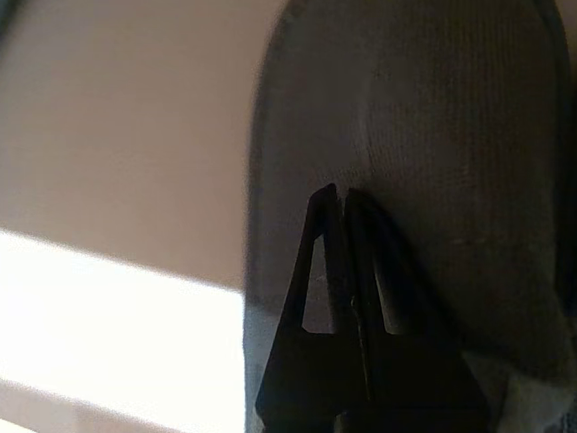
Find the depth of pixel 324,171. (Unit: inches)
5.6

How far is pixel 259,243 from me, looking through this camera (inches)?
5.9

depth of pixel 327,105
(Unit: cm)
14.4

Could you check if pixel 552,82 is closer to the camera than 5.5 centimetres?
no

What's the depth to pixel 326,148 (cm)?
14.3

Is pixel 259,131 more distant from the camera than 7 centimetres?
yes

